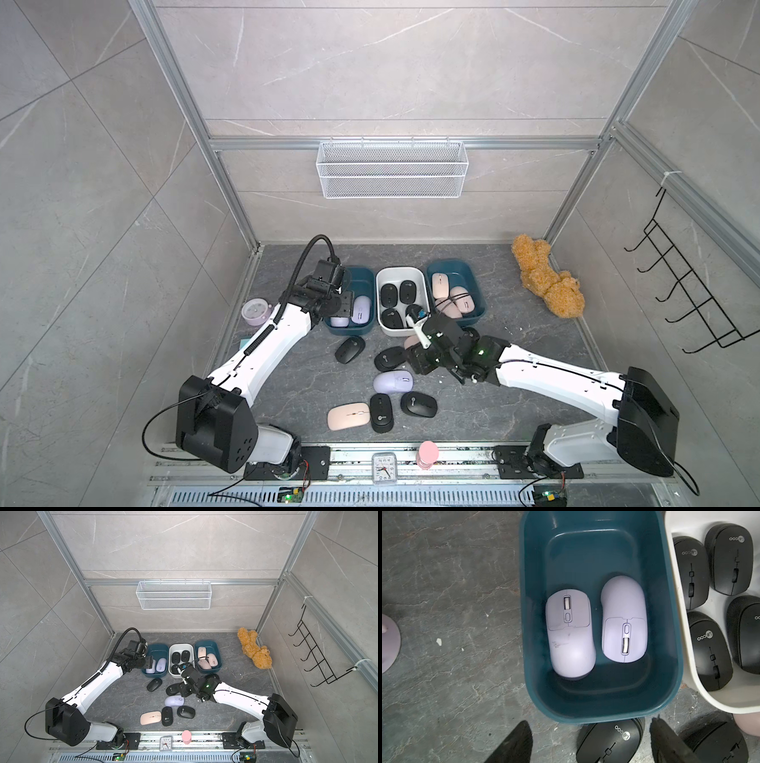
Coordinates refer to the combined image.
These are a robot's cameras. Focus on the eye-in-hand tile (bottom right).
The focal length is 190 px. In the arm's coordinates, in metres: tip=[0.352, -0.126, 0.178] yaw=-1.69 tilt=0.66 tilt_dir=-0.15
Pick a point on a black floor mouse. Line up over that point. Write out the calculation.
Black floor mouse: at (607, 749)
Spot straight below the gripper: (588, 692)
Gap right in the picture: about 0.021 m
Gap up in the picture: about -0.058 m
Picture right, in the arm's axes = (cos(yaw), sin(yaw)) = (cos(-1.69), sin(-1.69)) = (-0.119, -0.993)
Picture up, in the arm's axes = (-sin(yaw), cos(yaw)) = (0.993, -0.119)
Move = gap right * picture right + gap up * picture up = 0.021 * (-0.119, -0.993) + (-0.058) * (0.993, -0.119) = (-0.060, -0.014) m
Target = tip + move = (0.352, -0.126) + (-0.060, -0.014) = (0.292, -0.140) m
Distance to move = sqrt((-0.060)^2 + (-0.014)^2) = 0.062 m
Already lined up (within 0.02 m)? 0.062 >= 0.02, so no
